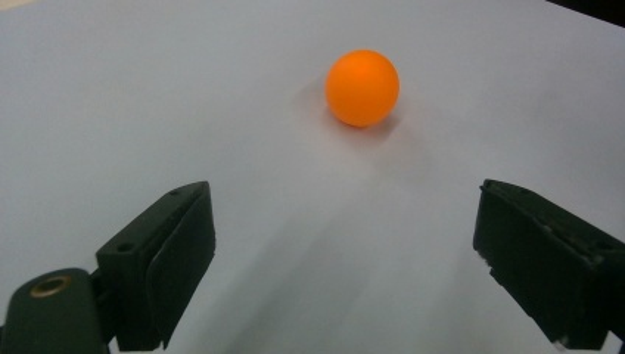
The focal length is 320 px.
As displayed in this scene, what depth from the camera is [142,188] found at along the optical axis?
14.9cm

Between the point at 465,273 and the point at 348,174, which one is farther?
the point at 348,174

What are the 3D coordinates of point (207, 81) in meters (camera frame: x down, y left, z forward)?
(-0.058, 0.064, 0.194)

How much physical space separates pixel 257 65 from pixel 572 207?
19.7cm

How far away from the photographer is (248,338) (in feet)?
0.383

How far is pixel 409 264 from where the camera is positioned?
0.138 m

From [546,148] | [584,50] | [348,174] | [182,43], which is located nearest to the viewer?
[348,174]

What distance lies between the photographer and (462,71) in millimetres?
224

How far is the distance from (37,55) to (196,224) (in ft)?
0.660

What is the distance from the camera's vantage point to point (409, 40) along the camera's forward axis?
9.50 inches

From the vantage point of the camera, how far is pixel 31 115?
16.7 cm

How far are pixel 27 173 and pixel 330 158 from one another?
14.4cm

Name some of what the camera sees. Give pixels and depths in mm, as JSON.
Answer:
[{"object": "ball", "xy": [364, 87], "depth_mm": 157}]

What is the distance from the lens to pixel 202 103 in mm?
183

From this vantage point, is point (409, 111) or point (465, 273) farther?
point (409, 111)

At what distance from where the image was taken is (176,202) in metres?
0.072

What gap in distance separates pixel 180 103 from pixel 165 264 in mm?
141

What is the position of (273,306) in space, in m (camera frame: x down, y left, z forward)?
(0.050, 0.015, 0.124)
